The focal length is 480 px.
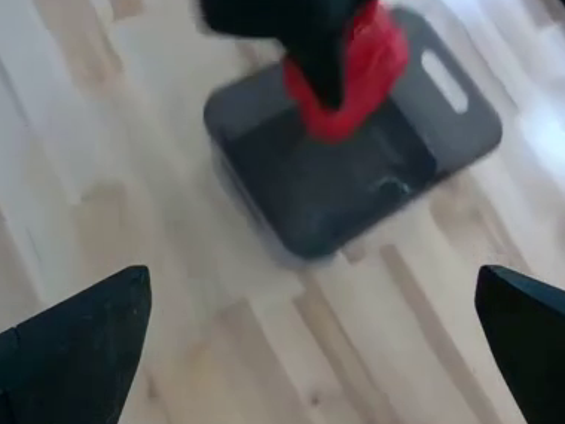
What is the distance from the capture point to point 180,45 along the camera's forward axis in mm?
429

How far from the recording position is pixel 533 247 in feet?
1.425

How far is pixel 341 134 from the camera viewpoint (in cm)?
33.8

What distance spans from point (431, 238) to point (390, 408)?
144 millimetres

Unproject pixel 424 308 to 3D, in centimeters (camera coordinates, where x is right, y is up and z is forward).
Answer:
(11.8, -8.0, 40.3)

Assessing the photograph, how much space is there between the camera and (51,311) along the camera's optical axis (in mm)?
80

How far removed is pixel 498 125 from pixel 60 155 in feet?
1.114

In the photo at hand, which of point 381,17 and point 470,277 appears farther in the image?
point 470,277

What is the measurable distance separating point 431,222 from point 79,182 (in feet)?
0.974

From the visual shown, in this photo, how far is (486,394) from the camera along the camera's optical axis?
392 mm

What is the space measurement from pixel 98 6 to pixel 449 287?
39.3 cm

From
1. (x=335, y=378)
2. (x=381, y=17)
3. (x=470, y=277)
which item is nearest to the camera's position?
(x=381, y=17)

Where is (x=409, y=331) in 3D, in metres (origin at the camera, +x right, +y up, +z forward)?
(0.104, -0.097, 0.395)

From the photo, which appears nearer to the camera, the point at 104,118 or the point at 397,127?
the point at 104,118

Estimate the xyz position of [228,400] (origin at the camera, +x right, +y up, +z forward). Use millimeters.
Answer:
(-41, -141, 361)

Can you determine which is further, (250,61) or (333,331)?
(250,61)

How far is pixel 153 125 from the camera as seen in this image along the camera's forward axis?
1.331 ft

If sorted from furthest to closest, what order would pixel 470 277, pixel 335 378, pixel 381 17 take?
pixel 470 277 → pixel 335 378 → pixel 381 17

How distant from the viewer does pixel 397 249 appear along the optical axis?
0.412 m

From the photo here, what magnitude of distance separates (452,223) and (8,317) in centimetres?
36.5

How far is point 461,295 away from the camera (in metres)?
0.411

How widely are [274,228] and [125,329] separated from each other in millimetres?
310

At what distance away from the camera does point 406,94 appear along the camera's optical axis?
1.423ft
